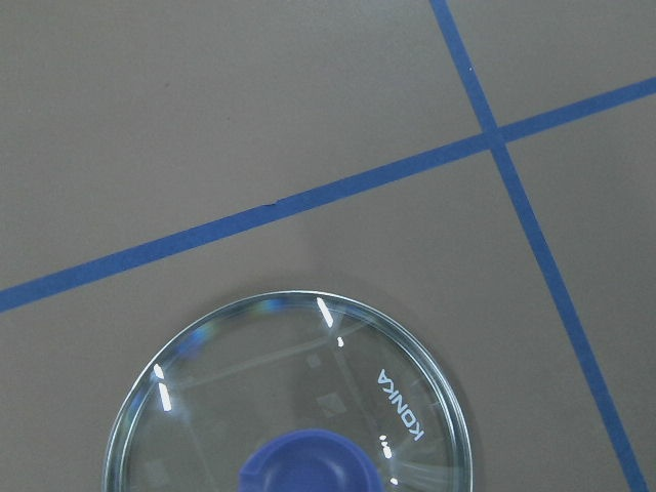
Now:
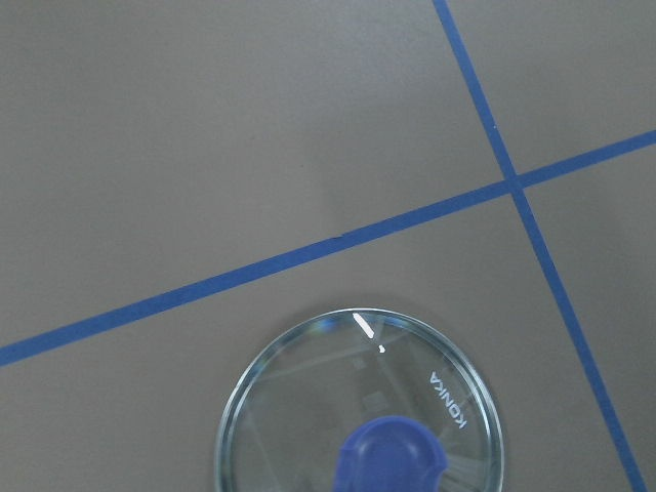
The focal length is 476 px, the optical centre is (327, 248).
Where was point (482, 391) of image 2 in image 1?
[448, 393]
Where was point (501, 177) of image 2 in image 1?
[479, 130]
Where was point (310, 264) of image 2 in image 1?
[235, 238]
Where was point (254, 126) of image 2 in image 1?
[167, 69]
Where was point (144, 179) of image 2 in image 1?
[26, 135]
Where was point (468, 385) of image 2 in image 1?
[432, 387]
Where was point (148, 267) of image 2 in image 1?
[30, 242]
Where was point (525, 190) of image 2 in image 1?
[508, 145]
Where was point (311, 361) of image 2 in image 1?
[234, 357]
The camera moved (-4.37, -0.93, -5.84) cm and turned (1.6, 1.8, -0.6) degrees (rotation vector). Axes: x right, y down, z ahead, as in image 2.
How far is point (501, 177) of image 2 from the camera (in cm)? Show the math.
Match in image 1: (479, 130)
Lens distortion: small
Without the rotation = (479, 130) rotated by (-1.6, -1.8, 0.6) degrees = (463, 147)
Disparity in x = 463 - 501 = -38 px
Pixels from centre = 463 - 327 = 136 px
Depth = (focal length · move right - pixels from centre · move ahead) / disparity = (476 · (-4.37) - 136 · (-5.84)) / (-38) = (-2080.12 - (-794.24)) / (-38) = -1285.88 / (-38) = 33.8 cm
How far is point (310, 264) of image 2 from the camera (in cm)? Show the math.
Match in image 1: (235, 238)
Lens distortion: small
Without the rotation = (235, 238) rotated by (-1.6, -1.8, 0.6) degrees = (219, 250)
Disparity in x = 219 - 310 = -91 px
Pixels from centre = 219 - 327 = -108 px
Depth = (focal length · move right - pixels from centre · move ahead) / disparity = (476 · (-4.37) - (-108) · (-5.84)) / (-91) = (-2080.12 - 630.72) / (-91) = -2710.84 / (-91) = 29.8 cm
